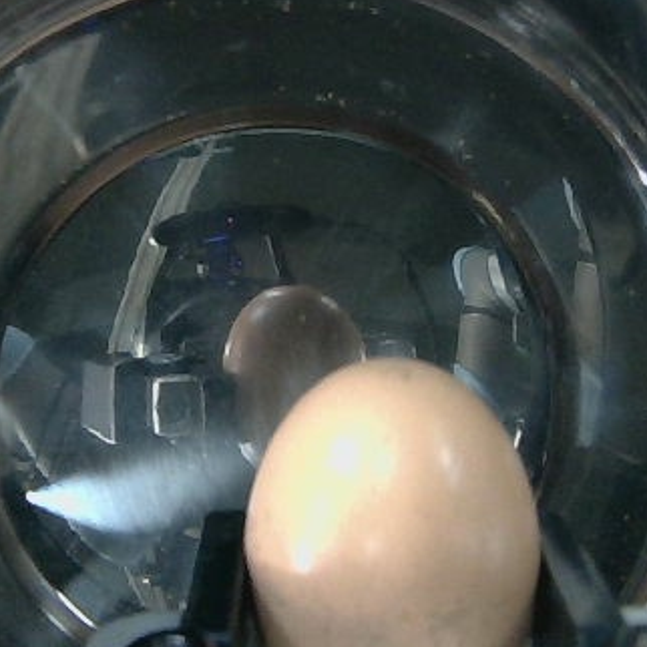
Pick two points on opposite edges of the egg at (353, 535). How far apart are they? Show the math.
Real size ≈ 4.5 cm
Opposite edges: (246, 535), (537, 535)
Apparent size = 537 − 246 = 291 px
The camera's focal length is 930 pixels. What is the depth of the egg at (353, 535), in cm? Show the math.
Depth = focal length × real size / apparent size = 930 × 4.5 / 291 = 14.4 cm
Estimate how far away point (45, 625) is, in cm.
21.0
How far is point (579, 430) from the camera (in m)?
0.21
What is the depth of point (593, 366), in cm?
21.0
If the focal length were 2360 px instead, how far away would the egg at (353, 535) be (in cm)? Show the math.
Depth = focal length × real size / apparent size = 2360 × 4.5 / 291 = 36.5 cm
